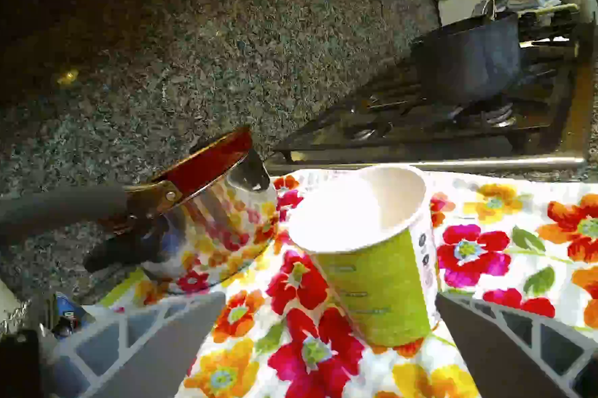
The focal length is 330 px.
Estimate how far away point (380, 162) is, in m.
0.44
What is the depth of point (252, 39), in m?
0.65
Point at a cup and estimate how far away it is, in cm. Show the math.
Location: (363, 225)
Endpoints: (354, 172), (373, 344)
Size in pixels = √((373 − 354)² + (344 − 172)²) = 173 px
Actual size ≈ 11.4 cm
Depth = focal length × actual size ÷ size in pixels = 330 × 11.4 ÷ 173 = 21.7 cm
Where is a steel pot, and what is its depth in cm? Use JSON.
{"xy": [202, 220], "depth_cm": 31.2}
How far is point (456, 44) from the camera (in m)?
0.38
